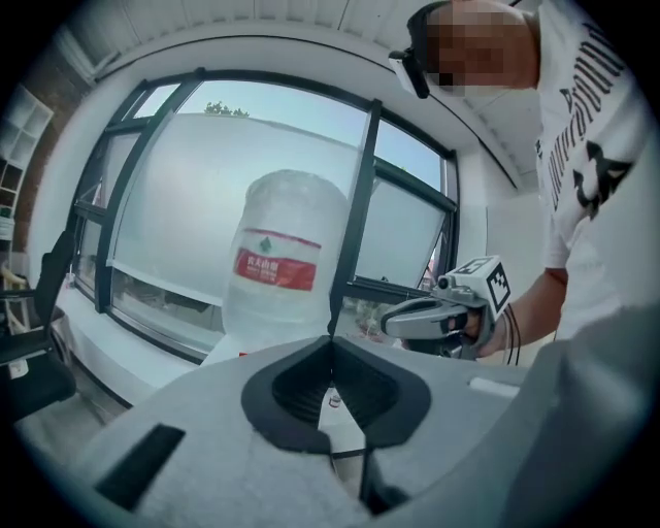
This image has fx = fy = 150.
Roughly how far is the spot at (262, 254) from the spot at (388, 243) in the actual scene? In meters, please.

1.033 meters

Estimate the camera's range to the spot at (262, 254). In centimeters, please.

28.7 centimeters

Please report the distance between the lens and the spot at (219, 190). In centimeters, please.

77.8 centimeters

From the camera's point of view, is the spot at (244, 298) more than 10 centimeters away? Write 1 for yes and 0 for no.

1

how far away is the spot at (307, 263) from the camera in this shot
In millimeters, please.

314 millimeters

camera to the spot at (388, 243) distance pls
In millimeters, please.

1139 millimeters

